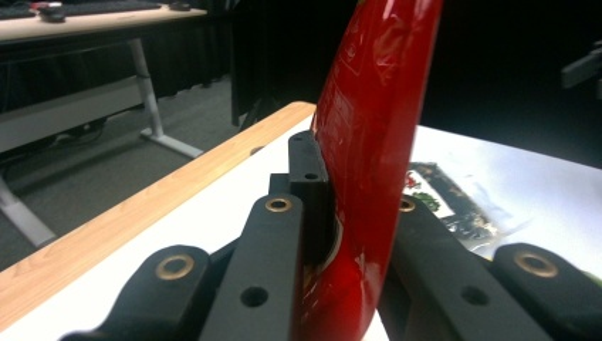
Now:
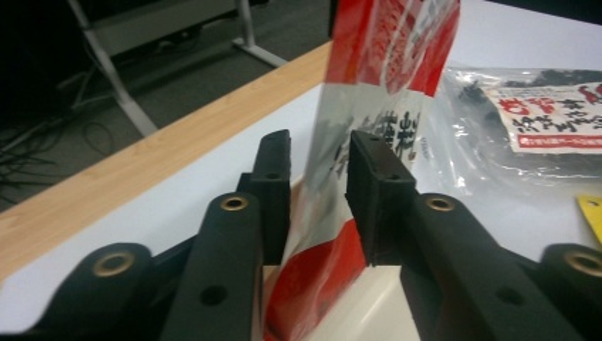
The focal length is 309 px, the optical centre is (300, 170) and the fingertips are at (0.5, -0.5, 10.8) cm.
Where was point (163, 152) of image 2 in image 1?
[49, 270]
